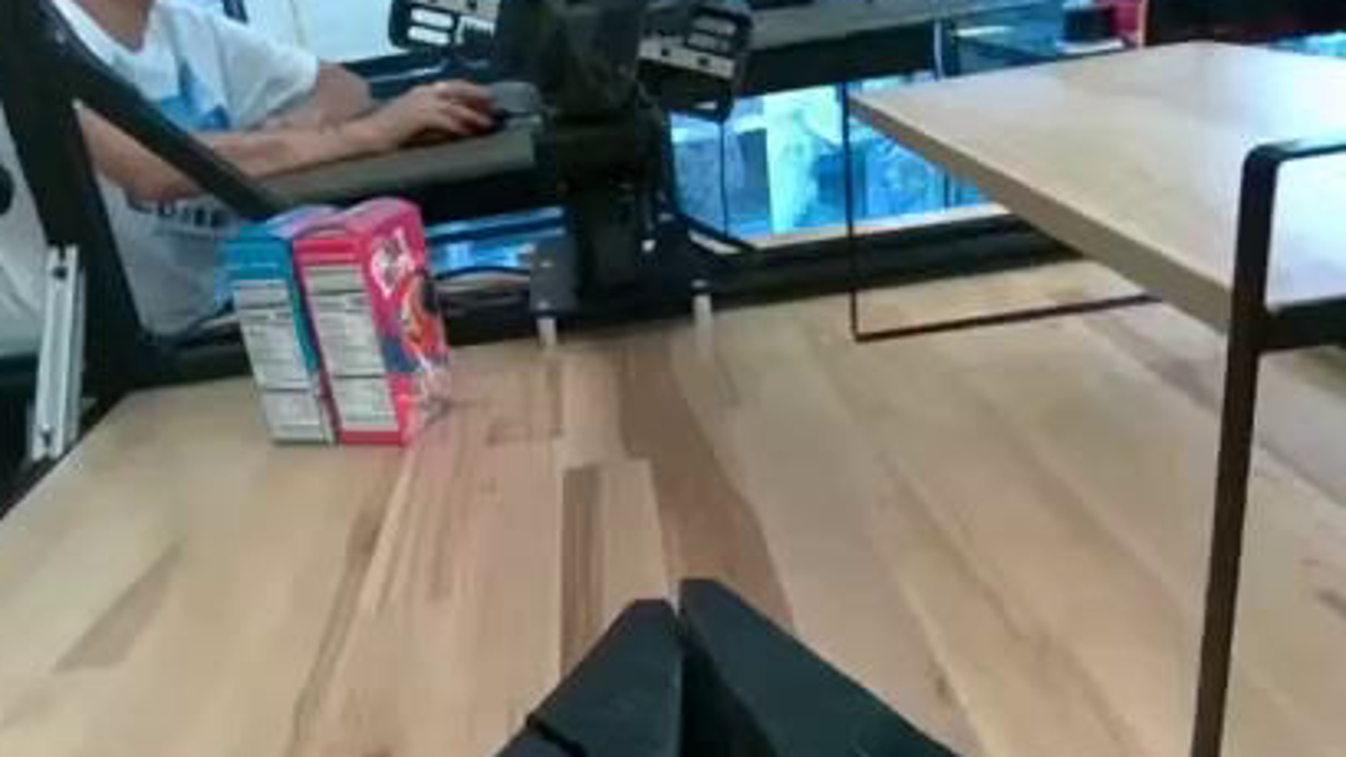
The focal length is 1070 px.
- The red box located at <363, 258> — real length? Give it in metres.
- Estimated 0.131 m.
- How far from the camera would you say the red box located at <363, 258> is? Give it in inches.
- 22.3 in, roughly.
